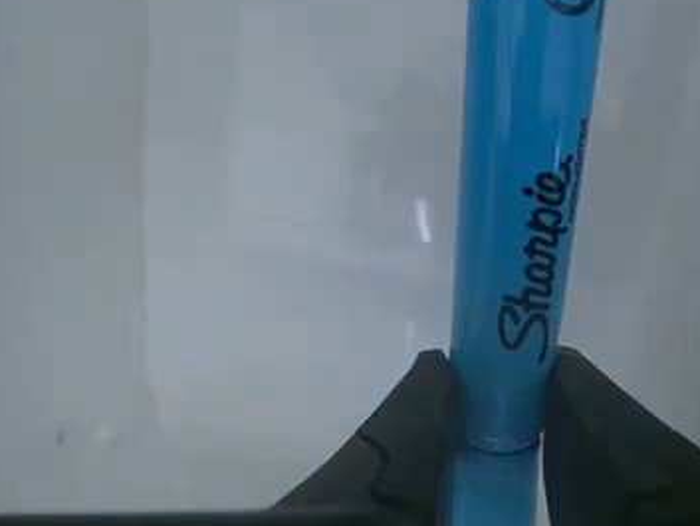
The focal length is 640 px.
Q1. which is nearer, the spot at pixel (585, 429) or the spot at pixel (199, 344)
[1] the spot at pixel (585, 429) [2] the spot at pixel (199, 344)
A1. [1] the spot at pixel (585, 429)

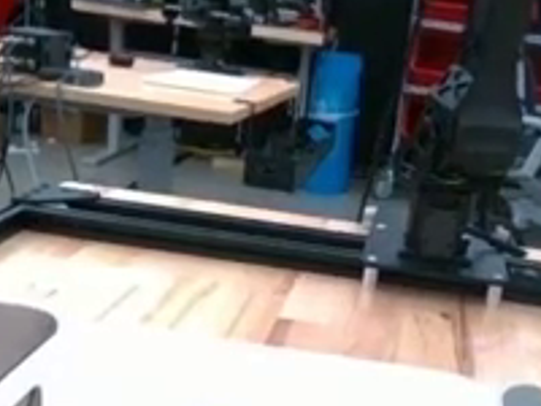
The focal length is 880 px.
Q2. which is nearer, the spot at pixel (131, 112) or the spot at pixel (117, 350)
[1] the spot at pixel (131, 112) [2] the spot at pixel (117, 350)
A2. [2] the spot at pixel (117, 350)

